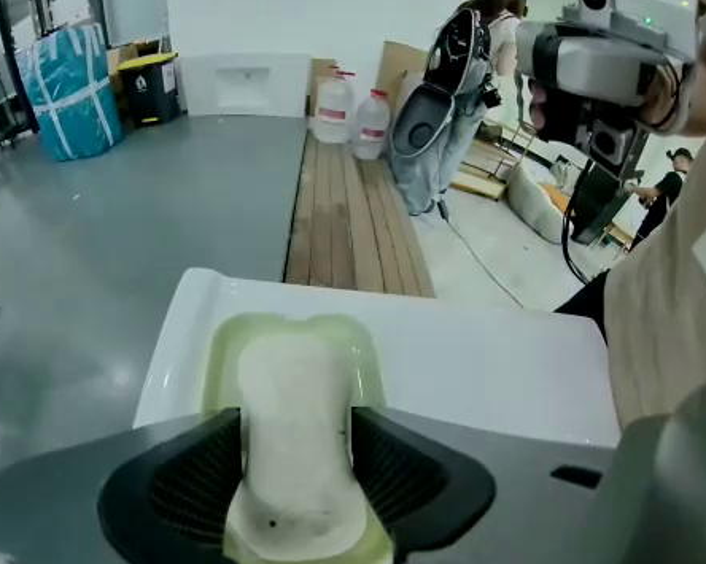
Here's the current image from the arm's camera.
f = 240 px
Is the spot at pixel (91, 326) further away from the camera than the spot at pixel (256, 81)? Format: JSON
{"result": false}

How far back is the spot at pixel (396, 154) relative to the spot at pixel (194, 143), as seen by the camera, in m? Roughly is fine. Format: JSON
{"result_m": 0.4}

Estimate the camera's range to the spot at pixel (345, 150). In m, please. Roughly is fine. Format: JSON
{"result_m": 1.7}

How far back from the lens is the spot at pixel (482, 282), in m? Roughly is fine. Format: JSON
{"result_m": 1.5}

Need depth of the spot at pixel (320, 96) from the camera. In m, please. Roughly is fine. Format: JSON
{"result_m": 1.5}

Measure how far the spot at pixel (194, 143) and the spot at pixel (396, 154) are from each other. In m, please. Roughly is fine. Format: JSON
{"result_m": 1.3}

